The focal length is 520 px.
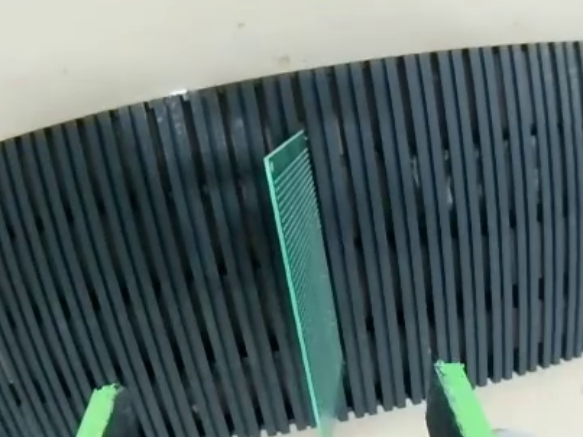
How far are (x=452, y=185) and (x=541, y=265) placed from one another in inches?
2.73

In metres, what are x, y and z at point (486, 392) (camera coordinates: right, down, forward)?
(0.118, 0.105, 0.289)

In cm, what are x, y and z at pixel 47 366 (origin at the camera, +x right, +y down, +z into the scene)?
(-12.5, 7.4, 23.9)

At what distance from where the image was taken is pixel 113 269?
0.230 metres

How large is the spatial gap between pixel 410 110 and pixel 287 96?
0.185 feet

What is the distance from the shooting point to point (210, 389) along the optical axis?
0.250 meters

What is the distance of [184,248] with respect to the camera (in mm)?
235

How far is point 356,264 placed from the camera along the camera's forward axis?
0.244 metres

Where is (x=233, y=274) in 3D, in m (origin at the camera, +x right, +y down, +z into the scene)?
(-0.027, 0.025, 0.238)

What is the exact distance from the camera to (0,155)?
21.4 cm

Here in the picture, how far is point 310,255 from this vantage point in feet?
0.769

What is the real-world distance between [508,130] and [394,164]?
0.060m

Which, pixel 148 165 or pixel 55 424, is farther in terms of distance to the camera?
pixel 55 424

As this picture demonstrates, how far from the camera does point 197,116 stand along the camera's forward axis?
8.65 inches

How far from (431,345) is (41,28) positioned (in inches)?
9.97

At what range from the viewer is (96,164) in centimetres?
22.1

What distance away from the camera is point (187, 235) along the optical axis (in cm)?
23.1

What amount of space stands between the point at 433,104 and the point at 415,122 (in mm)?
12

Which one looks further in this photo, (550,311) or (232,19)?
(550,311)

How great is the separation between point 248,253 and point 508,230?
5.01 inches

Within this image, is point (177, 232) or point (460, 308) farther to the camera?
point (460, 308)
